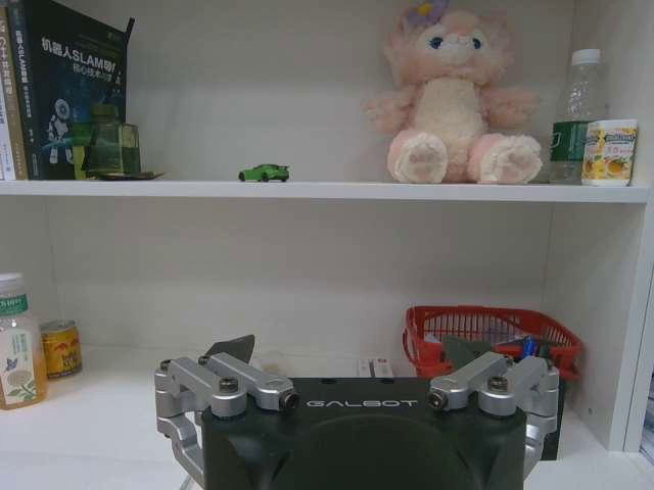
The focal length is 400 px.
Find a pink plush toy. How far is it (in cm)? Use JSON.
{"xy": [448, 56], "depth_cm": 56.0}
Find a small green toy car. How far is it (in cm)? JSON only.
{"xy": [264, 173], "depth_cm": 55.1}
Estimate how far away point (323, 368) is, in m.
0.752
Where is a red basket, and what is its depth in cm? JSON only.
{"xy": [466, 322], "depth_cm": 74.9}
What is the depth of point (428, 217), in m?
0.729
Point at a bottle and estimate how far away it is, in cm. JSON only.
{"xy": [24, 385], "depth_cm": 61.0}
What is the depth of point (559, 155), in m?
0.564
